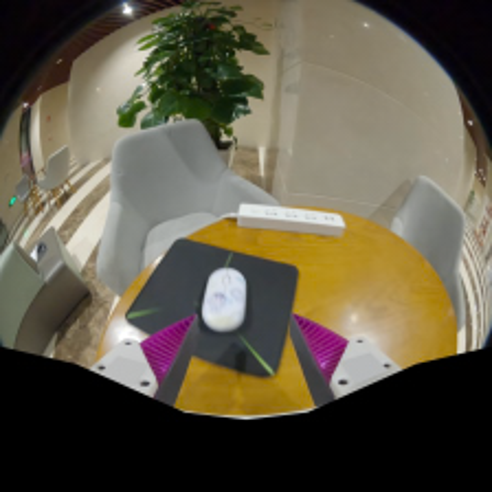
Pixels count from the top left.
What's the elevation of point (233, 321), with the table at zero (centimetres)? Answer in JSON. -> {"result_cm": 2.5}
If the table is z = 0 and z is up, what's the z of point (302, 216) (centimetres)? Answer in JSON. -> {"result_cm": 2.8}
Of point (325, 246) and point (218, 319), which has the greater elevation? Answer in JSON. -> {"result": "point (218, 319)"}
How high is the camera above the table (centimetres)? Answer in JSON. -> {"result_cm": 26.9}
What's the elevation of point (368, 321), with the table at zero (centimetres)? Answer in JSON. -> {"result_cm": 0.0}
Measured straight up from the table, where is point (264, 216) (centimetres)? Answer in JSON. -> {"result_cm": 2.6}
